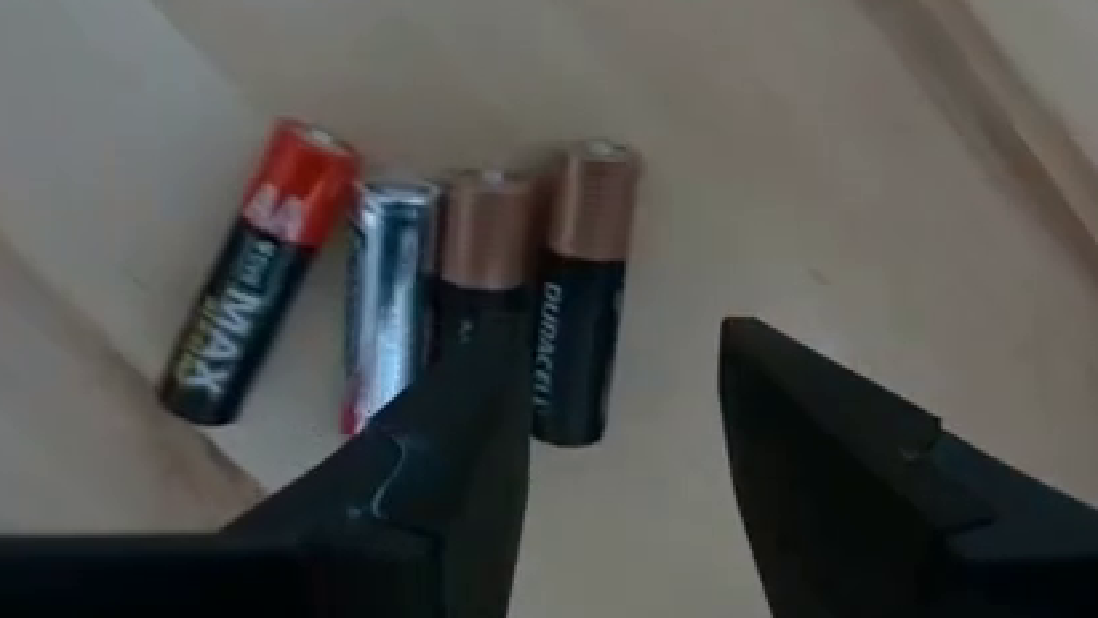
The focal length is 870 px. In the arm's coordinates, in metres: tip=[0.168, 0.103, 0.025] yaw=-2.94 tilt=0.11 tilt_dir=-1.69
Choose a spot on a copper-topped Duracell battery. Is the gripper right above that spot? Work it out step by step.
Copper-topped Duracell battery: pixel (574, 328)
Where the gripper would land: (610, 271)
Gap right in the image ≈ -0.006 m
Gap up in the image ≈ -0.009 m
Image right, in the arm's axes = (cos(yaw), sin(yaw)) = (cos(-2.94), sin(-2.94)) = (-0.980, -0.200)
Image up, in the arm's axes = (-sin(yaw), cos(yaw)) = (0.200, -0.980)
Move = gap right · image right + gap up · image up = -0.006 · (-0.980, -0.200) + (-0.009) · (0.200, -0.980) = (0.004, 0.010) m
Target = tip + move = (0.168, 0.103) + (0.004, 0.010) = (0.172, 0.113) m
Length of the move = √(0.004² + 0.010²) = 0.011 m
Lined up (within 0.02 m)? 0.011 < 0.02, so yes
